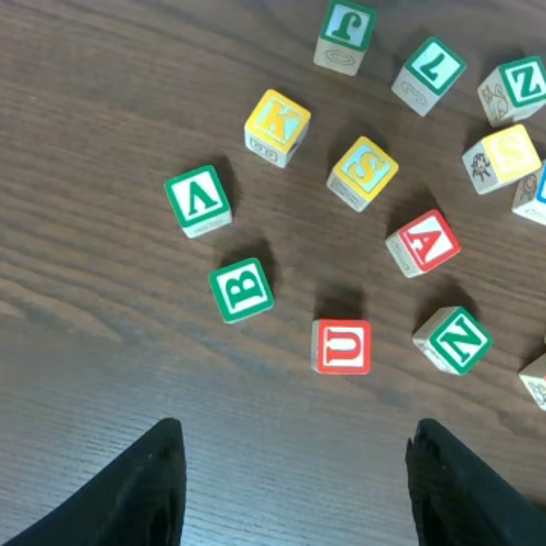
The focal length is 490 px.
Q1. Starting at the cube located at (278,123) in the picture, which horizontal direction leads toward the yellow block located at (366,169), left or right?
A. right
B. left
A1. A.

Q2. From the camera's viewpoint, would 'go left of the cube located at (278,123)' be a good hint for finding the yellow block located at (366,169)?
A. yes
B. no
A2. B.

